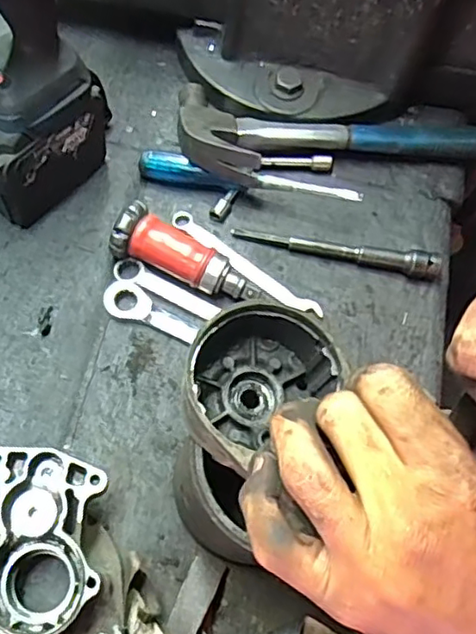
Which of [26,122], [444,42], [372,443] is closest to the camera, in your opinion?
[372,443]

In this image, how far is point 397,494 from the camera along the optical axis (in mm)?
220

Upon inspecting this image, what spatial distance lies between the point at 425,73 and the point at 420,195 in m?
0.12

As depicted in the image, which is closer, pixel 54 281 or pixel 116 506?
pixel 116 506

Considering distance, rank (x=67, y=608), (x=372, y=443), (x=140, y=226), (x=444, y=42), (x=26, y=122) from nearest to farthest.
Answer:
(x=372, y=443), (x=67, y=608), (x=26, y=122), (x=140, y=226), (x=444, y=42)

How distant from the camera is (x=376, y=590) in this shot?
21.7 centimetres

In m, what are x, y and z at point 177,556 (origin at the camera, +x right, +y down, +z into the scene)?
(-0.046, 0.175, 0.436)

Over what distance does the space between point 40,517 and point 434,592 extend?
269 mm

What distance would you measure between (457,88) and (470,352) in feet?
1.62

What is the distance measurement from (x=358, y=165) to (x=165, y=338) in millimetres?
258

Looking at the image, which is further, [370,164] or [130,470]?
[370,164]

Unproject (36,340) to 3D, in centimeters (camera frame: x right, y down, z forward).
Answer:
(-16.8, 1.9, 48.1)

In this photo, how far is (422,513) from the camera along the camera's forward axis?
215 mm

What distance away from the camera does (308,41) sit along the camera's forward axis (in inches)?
22.27

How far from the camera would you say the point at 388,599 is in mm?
217

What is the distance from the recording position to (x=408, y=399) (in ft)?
0.76

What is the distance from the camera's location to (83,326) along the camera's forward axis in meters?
0.49

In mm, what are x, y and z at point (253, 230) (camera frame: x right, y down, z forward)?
(12, -78, 549)

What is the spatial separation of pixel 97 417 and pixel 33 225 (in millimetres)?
189

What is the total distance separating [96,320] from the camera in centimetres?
50.0

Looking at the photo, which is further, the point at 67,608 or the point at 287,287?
the point at 287,287

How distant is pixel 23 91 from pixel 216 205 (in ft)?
0.64

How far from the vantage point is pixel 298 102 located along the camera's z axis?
579mm
